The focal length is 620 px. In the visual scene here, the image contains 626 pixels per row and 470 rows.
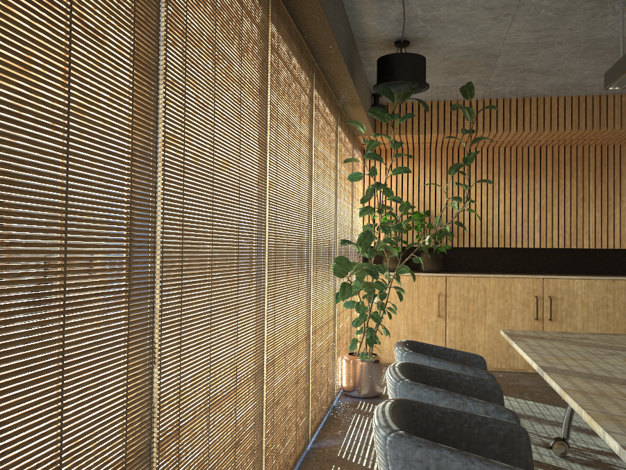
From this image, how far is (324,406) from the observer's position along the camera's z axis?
18.4ft

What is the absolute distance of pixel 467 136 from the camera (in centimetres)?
803

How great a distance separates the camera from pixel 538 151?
876 cm

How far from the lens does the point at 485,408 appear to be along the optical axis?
2884 mm

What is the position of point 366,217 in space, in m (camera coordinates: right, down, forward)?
(0.79, -0.26, 9.15)

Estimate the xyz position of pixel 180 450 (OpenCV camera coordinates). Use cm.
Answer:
(-48, 79, 225)

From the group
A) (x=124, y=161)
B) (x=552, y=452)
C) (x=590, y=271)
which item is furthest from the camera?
(x=590, y=271)

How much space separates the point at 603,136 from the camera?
8.01 m

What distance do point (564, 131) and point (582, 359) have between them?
475 cm

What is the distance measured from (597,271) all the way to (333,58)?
229 inches

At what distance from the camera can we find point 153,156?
6.56 feet

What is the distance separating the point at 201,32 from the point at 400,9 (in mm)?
2955

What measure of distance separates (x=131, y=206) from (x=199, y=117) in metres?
0.57

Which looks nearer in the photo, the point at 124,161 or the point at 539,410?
the point at 124,161

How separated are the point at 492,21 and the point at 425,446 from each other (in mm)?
4144

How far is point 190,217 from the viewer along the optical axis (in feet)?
7.60

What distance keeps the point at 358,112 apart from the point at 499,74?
5.21 feet

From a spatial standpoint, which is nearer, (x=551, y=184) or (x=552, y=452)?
(x=552, y=452)

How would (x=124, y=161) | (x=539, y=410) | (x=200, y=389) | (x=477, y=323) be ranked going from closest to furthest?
(x=124, y=161) < (x=200, y=389) < (x=539, y=410) < (x=477, y=323)

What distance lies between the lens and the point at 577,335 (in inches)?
188

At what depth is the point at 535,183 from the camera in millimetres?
8756

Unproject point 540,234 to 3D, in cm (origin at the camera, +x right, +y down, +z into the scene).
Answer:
(320, 0, 874)

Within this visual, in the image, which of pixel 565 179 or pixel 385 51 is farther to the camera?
pixel 565 179
